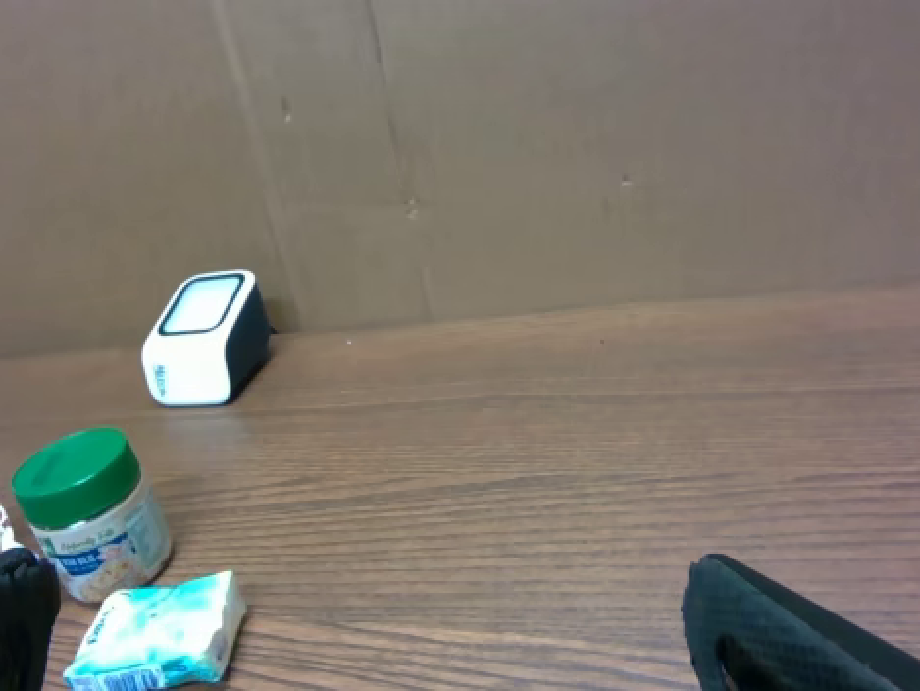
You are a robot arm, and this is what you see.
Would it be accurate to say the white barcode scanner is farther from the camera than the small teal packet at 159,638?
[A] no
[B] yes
[B] yes

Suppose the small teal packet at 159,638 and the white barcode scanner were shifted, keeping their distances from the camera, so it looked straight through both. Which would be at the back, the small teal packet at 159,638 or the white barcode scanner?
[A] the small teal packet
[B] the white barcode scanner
[B] the white barcode scanner

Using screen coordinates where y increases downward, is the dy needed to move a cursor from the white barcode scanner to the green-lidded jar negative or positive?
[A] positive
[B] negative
[A] positive

